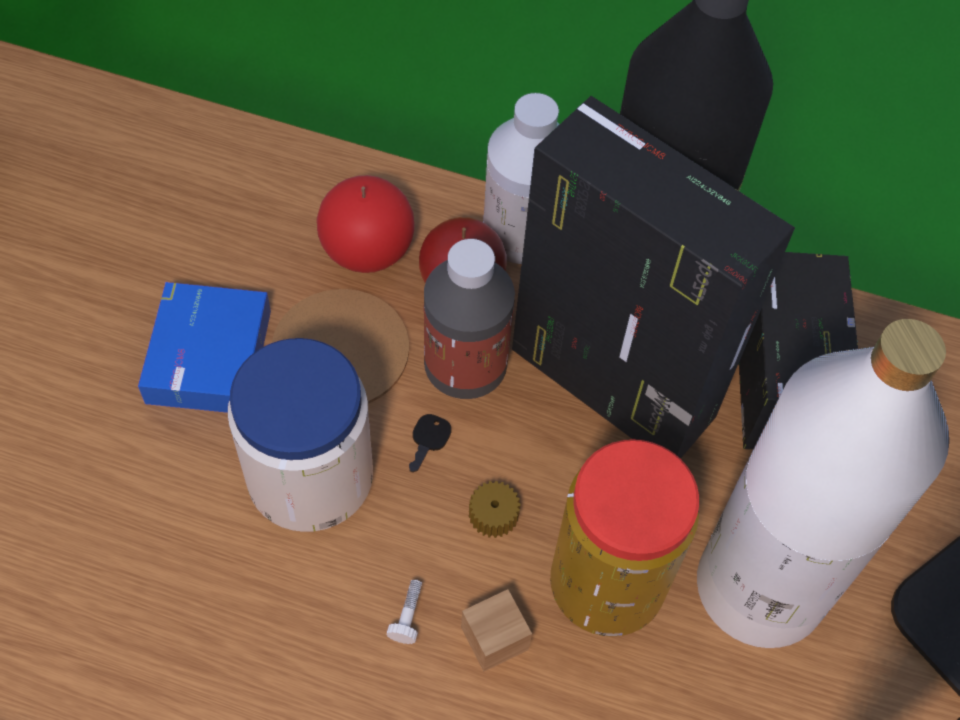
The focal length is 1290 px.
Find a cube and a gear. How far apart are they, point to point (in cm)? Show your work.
Cube: at (495, 630), depth ≈ 80.7 cm
Gear: at (494, 509), depth ≈ 86.5 cm
Difference across the image ≈ 6.9 cm
Depth difference = 86.5 - 80.7 = 5.8 cm
Distance = sqrt(difference across the image^2 + depth difference^2) = sqrt(6.9^2 + 5.8^2) = 9.0 cm
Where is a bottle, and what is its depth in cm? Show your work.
Pixel: (467, 322)
Opposite edges: (424, 319), (512, 319)
Span in the image = 512 - 424 = 88 px
True span ≈ 5.9 cm
Distance from the camera = focal length * true span / span in the image = 1290 * 5.9 / 88 = 86.5 cm
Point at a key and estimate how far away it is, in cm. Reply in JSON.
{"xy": [429, 437], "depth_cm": 90.7}
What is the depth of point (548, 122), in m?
0.877
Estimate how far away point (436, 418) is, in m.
0.914
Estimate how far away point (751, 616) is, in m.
0.804
